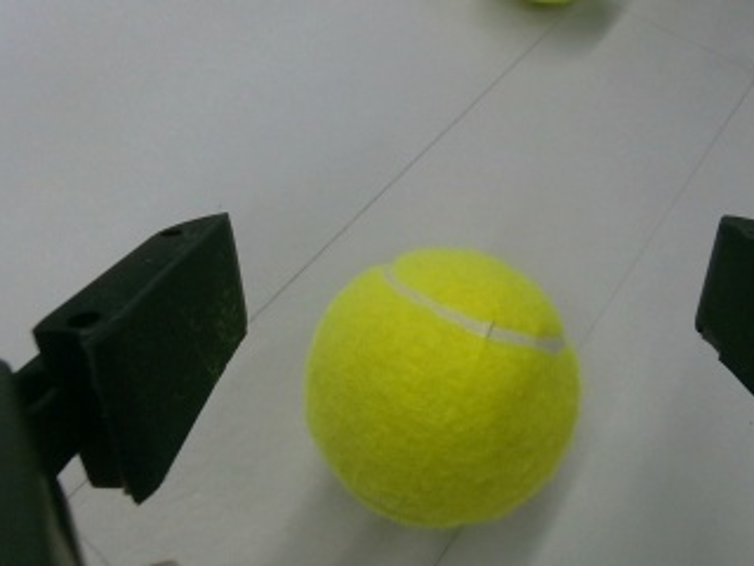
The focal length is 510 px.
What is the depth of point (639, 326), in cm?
17.4
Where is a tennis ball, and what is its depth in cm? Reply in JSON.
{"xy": [444, 387], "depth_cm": 9.8}
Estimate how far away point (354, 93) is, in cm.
22.3
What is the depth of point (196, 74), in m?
0.225
